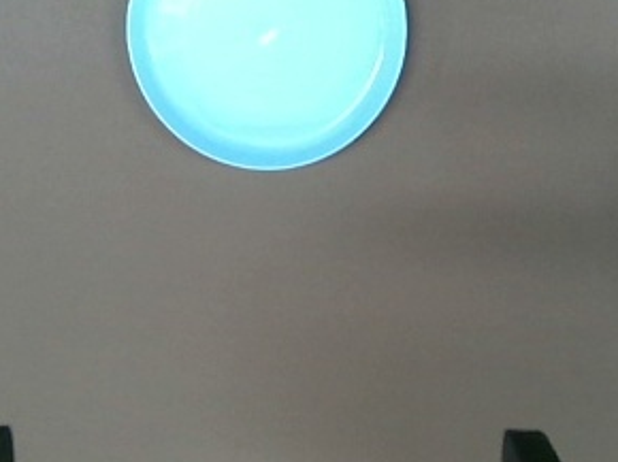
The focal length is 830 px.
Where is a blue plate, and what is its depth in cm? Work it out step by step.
Pixel: (267, 28)
Edges: (126, 29), (408, 29)
Size in pixels = 408 - 126 = 282 px
Real size ≈ 18.6 cm
Distance from the camera = focal length · real size / size in pixels = 830 · 18.6 / 282 = 54.7 cm
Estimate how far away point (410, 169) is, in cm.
57.9
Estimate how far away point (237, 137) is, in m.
0.57
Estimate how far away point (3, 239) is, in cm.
59.4
